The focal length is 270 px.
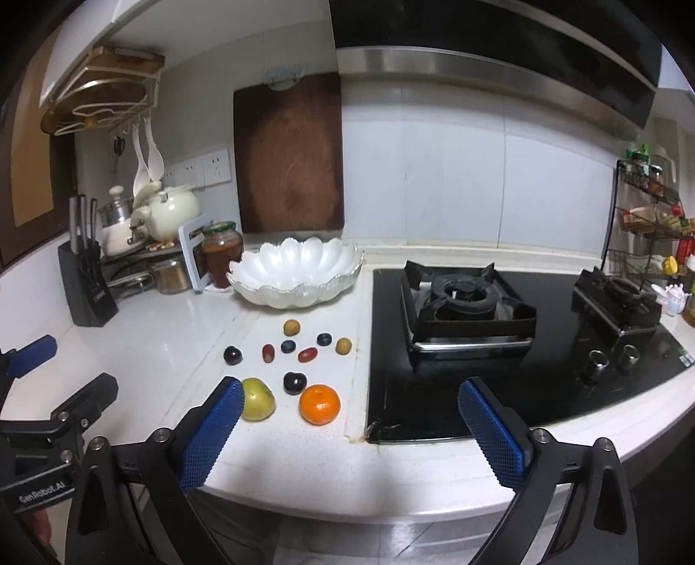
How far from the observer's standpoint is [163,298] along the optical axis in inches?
22.15

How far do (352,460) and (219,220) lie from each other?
27.03 inches

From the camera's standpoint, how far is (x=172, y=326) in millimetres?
455

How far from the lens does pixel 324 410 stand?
0.861 feet

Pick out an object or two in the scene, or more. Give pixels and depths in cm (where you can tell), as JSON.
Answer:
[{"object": "black gas hob", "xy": [469, 304], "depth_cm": 38.6}, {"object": "orange", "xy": [319, 404], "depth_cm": 26.4}, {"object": "white scalloped bowl", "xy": [296, 272], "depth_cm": 62.5}, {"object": "spice rack", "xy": [652, 226]}, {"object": "green fruit", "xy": [259, 399], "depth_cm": 26.1}]

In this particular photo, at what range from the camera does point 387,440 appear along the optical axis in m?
0.244

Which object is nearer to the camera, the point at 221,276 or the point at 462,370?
the point at 462,370

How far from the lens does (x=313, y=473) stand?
0.218 metres

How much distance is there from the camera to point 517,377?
30.2 cm

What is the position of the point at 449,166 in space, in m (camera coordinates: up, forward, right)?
(0.315, 0.554, 0.234)

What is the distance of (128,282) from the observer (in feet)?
1.787

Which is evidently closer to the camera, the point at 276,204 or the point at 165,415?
the point at 165,415

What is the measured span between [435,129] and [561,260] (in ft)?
1.707

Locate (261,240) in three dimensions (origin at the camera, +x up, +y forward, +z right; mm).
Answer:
(158, 690, -244)

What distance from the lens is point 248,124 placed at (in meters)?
0.511

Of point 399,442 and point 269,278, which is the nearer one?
point 399,442

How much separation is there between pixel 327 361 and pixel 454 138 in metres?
0.563

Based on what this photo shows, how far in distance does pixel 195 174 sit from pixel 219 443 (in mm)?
755
